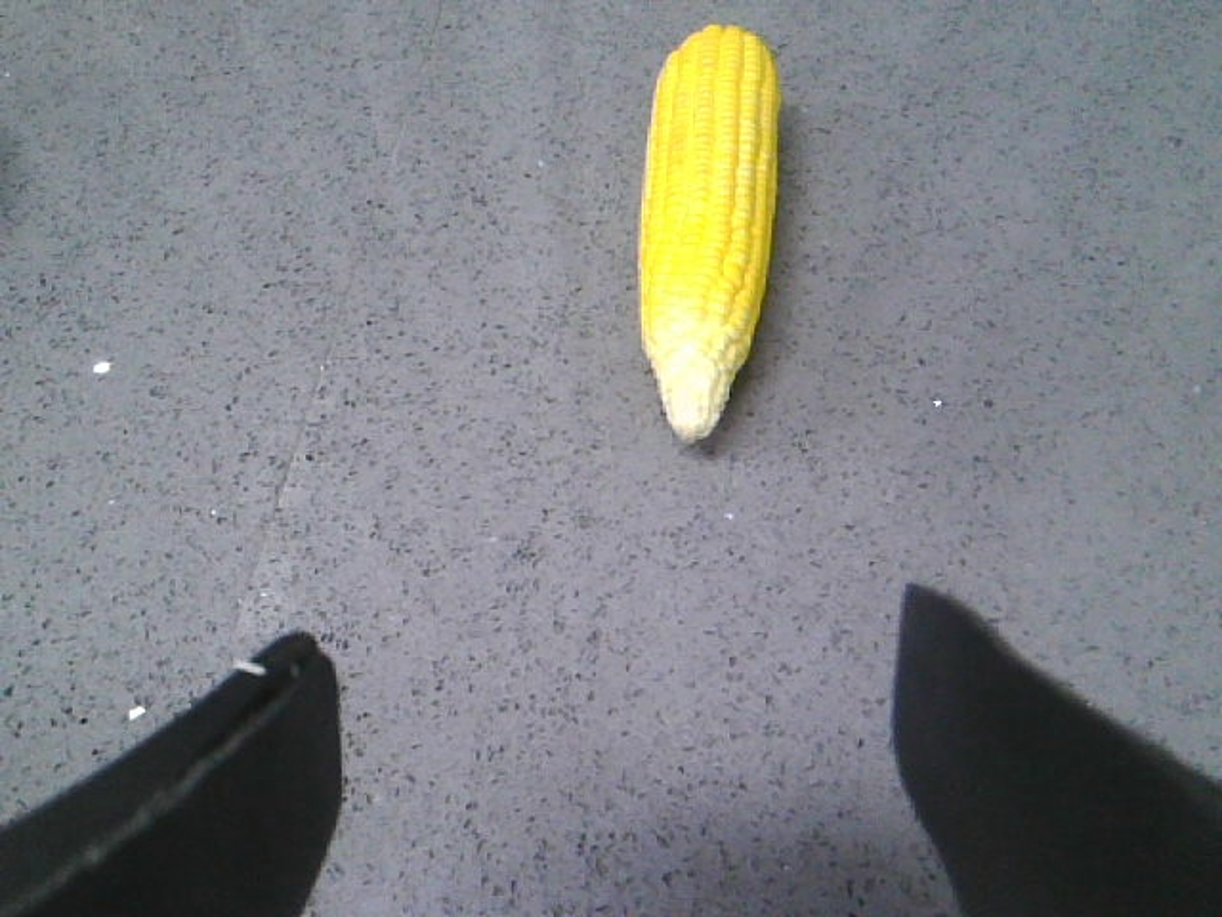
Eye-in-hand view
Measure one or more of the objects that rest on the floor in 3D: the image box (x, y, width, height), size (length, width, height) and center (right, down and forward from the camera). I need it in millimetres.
1. yellow corn cob: [640, 25, 141, 418], [173, 46, 46], [34, -82, 342] mm

